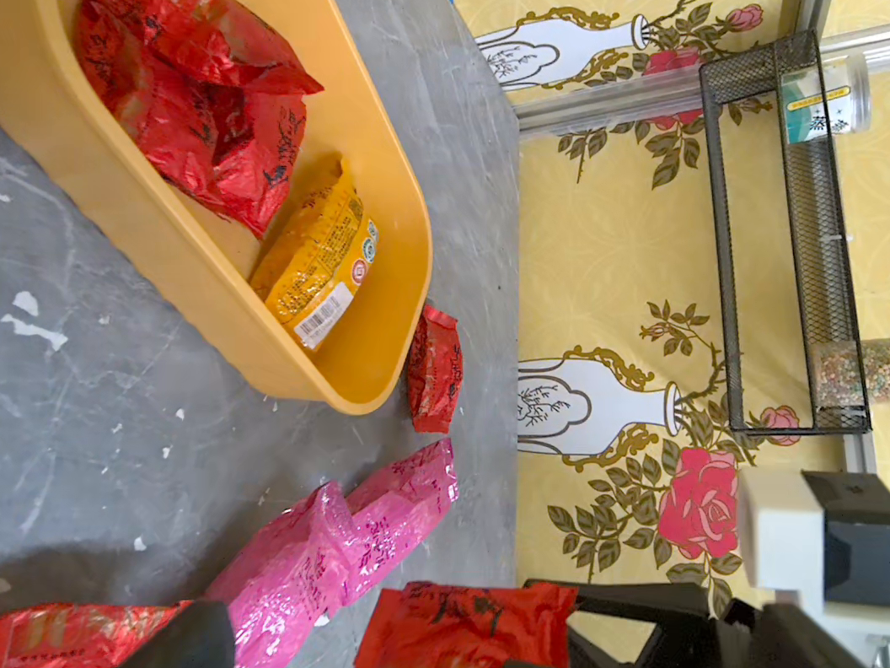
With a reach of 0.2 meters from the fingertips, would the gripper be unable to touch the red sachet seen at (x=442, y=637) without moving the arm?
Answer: No
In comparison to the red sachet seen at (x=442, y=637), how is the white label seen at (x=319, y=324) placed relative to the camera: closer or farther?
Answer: farther
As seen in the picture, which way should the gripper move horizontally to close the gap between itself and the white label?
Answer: left
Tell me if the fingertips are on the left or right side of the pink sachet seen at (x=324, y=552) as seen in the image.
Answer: right
